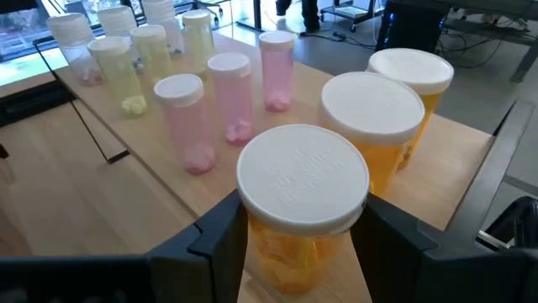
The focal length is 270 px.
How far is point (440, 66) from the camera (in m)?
0.150
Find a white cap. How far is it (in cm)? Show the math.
Location: (372, 106)
Endpoints: (322, 108), (424, 108)
Size in pixels = 424 - 322 = 102 px
Physical size: about 4.5 cm
Depth = focal length * physical size / size in pixels = 270 * 4.5 / 102 = 11.9 cm
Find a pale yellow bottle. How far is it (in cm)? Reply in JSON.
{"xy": [109, 49], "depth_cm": 19.7}
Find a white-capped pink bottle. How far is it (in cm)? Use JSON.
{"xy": [277, 41], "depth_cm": 19.5}
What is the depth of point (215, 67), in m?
0.165
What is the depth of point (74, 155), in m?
0.417
